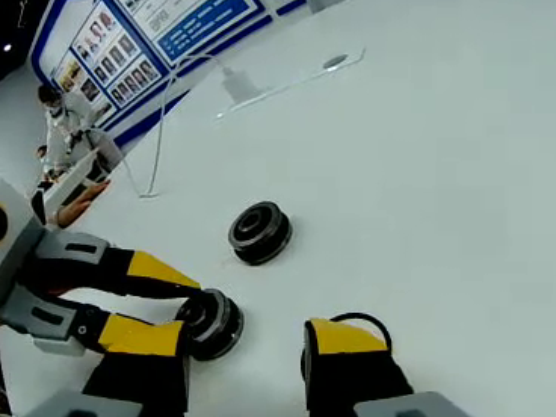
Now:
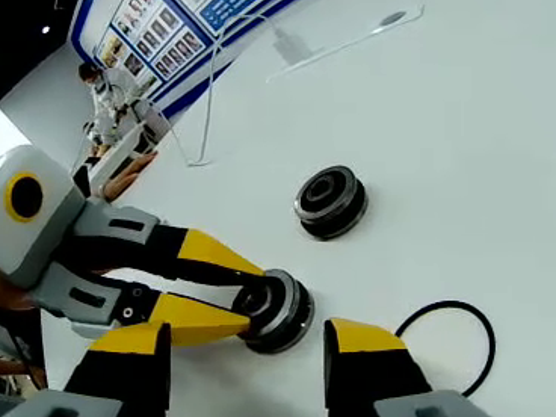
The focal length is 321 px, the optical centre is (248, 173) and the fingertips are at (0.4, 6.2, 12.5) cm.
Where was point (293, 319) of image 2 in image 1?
[224, 329]
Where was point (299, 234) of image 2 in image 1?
[231, 260]
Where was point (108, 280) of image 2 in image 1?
[64, 301]
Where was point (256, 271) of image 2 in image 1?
[194, 285]
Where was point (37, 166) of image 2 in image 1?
[3, 197]
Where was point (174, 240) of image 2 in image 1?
[123, 260]
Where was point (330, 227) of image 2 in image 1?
[257, 254]
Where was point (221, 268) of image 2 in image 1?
[164, 282]
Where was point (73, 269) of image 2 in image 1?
[34, 291]
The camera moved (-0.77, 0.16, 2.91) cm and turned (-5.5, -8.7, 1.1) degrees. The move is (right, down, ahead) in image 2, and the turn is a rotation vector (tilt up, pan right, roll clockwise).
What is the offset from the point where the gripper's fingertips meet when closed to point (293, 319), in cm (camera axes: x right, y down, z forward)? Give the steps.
In image 1: (224, 329)
Lens distortion: too large to triangulate
Depth by eye ≈ 13.7 cm
Right of the camera ≈ 2.1 cm
Down from the camera ≈ 6.8 cm
From the fingertips = (right, down, depth) - fingertips = (2.1, 6.8, 13.7) - (0.4, 6.2, 12.5) = (1.7, 0.6, 1.2) cm
Between the fingers? maybe
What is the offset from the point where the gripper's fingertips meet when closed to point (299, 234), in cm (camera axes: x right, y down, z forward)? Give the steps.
In image 1: (231, 260)
Lens distortion: too large to triangulate
Depth by eye ≈ 19.9 cm
Right of the camera ≈ 3.3 cm
Down from the camera ≈ 3.9 cm
From the fingertips = (right, down, depth) - fingertips = (3.3, 3.9, 19.9) - (0.4, 6.2, 12.5) = (2.9, -2.3, 7.4) cm
Between the fingers? no
